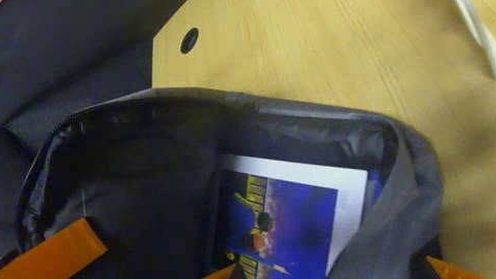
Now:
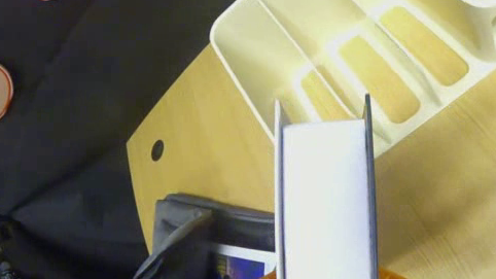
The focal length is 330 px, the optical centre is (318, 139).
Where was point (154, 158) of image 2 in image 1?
[185, 50]
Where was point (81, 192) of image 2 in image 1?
[90, 96]
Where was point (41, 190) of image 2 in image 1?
[41, 95]
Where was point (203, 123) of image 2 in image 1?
[257, 4]
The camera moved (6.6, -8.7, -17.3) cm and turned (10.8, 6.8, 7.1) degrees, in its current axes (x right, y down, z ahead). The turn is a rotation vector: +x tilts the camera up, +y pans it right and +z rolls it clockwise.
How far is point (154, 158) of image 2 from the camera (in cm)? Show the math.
In image 1: (185, 50)
Lens distortion: too large to triangulate
Depth by eye ≈ 70.8 cm
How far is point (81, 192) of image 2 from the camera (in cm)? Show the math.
In image 1: (90, 96)
Lens distortion: too large to triangulate
Depth by eye ≈ 69.7 cm
